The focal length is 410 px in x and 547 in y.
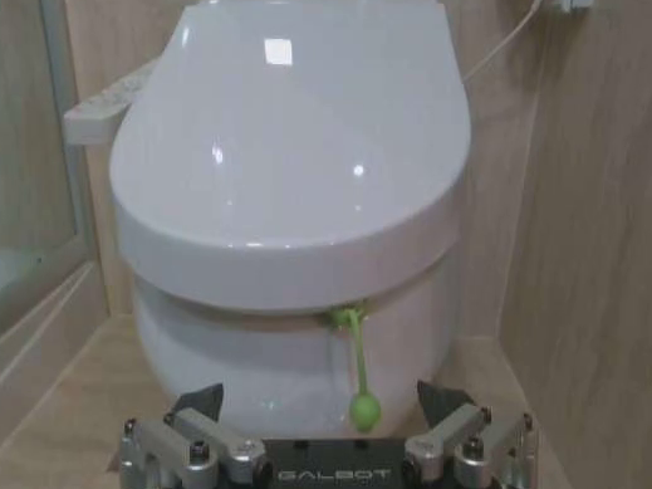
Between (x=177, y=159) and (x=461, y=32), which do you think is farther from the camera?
(x=461, y=32)

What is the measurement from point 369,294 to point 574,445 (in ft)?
2.119

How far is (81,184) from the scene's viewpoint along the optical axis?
3.041ft

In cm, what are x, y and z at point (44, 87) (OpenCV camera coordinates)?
(-60.5, -25.3, 85.2)

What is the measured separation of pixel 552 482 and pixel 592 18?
0.599 metres

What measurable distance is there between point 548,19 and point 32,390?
115.4 centimetres

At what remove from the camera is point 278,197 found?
0.276 metres

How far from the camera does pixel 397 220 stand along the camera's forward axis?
25.5cm

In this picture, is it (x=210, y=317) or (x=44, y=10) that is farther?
(x=44, y=10)

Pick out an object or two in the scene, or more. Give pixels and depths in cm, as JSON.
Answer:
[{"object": "green pull strip", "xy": [364, 411], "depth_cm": 24.5}, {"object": "toilet bowl", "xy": [266, 367], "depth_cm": 25.9}]

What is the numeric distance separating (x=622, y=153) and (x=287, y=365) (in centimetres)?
62.5

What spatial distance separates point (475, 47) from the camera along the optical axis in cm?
87.5

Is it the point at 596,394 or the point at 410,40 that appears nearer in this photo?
the point at 410,40

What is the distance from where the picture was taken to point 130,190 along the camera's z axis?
30.3 cm

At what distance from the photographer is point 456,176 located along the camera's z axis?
0.304m

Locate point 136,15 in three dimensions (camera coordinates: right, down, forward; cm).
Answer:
(-41.1, -37.1, 87.8)

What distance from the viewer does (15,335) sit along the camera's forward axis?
0.764 meters

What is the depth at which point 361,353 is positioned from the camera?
24.9 centimetres
